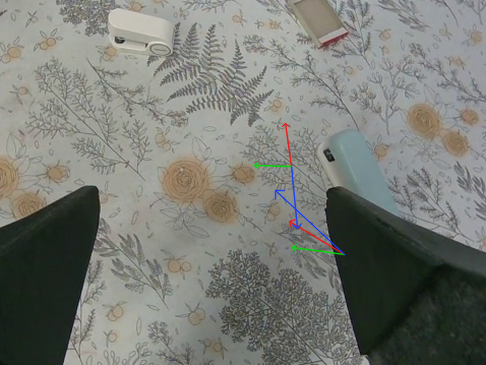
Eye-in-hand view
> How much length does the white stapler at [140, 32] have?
60 mm
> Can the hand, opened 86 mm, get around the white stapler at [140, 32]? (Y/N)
Y
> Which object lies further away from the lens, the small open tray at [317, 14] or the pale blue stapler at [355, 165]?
the small open tray
